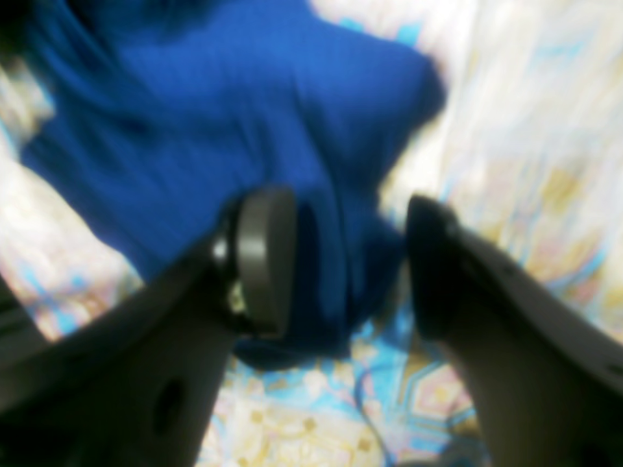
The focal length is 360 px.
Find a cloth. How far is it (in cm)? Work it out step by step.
Pixel: (227, 98)
Opposite edges: (47, 122), (377, 208)
Apparent span = √((377 - 47)² + (208 - 122)²) = 341 px
Real span ≈ 19.2 cm
Depth = focal length × real span / apparent span = 360 × 19.2 / 341 = 20.3 cm
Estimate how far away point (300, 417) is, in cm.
21.4
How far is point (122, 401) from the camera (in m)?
0.06
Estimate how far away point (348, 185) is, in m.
0.18
